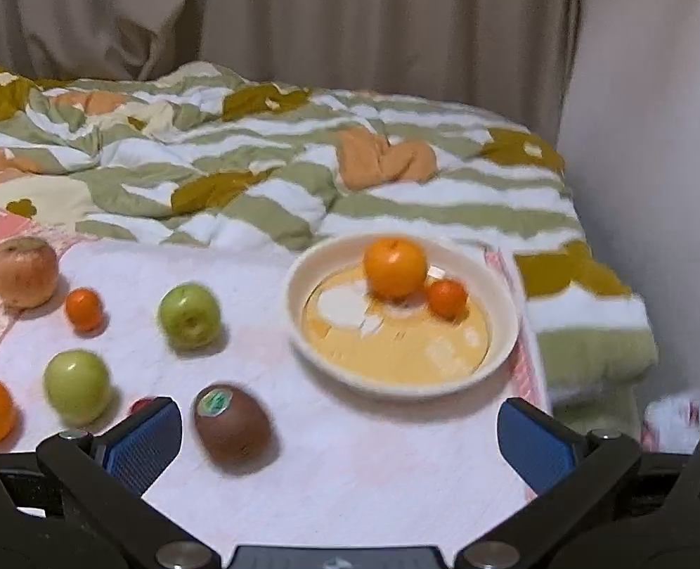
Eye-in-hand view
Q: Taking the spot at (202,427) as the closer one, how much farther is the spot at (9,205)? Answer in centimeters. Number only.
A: 50.0
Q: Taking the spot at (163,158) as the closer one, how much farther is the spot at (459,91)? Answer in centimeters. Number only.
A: 52.8
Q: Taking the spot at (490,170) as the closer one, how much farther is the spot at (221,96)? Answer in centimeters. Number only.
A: 18.1
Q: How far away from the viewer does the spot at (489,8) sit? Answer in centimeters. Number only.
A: 134.7
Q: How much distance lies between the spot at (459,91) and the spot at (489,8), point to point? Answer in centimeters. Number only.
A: 28.5
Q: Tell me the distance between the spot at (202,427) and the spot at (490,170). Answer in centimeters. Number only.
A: 90.2
